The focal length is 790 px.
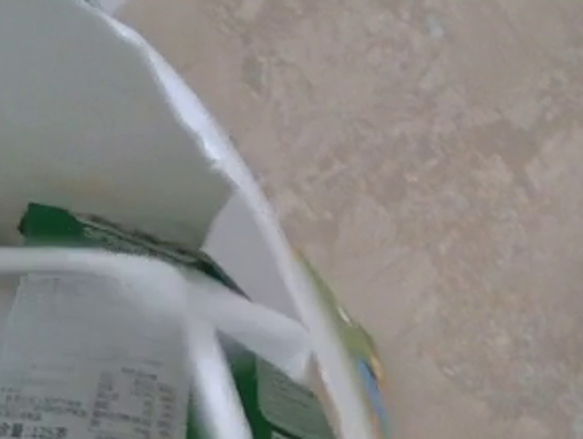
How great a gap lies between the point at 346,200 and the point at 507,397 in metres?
0.120

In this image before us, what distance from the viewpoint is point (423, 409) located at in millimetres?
333

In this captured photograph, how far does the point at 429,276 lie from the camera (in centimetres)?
35.7

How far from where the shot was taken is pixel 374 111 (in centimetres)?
39.9

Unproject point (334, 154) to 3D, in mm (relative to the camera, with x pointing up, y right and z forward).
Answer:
(32, 22, 394)

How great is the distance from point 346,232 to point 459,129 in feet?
0.246

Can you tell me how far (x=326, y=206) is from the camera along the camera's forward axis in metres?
0.383

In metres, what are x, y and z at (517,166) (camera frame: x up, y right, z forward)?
(0.025, 0.107, 0.370)

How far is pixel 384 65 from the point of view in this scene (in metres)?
0.408

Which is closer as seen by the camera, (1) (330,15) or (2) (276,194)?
(2) (276,194)

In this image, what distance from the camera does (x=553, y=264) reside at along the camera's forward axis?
346 mm

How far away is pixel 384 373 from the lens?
34.2cm

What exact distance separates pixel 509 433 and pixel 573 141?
0.462 feet

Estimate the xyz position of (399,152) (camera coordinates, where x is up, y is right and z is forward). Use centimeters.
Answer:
(3.2, 5.3, 38.6)

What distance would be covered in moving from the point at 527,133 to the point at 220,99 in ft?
0.521

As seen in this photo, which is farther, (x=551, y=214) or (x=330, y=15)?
(x=330, y=15)

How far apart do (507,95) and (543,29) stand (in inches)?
1.63

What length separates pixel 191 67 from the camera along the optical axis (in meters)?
0.435

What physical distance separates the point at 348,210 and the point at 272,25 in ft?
0.395

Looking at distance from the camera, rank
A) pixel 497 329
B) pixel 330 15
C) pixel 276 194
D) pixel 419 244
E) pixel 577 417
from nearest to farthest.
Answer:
pixel 577 417 → pixel 497 329 → pixel 419 244 → pixel 276 194 → pixel 330 15

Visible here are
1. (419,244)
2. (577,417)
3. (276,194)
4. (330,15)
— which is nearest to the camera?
(577,417)

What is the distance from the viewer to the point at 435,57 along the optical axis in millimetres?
404

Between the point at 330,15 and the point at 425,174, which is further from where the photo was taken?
the point at 330,15
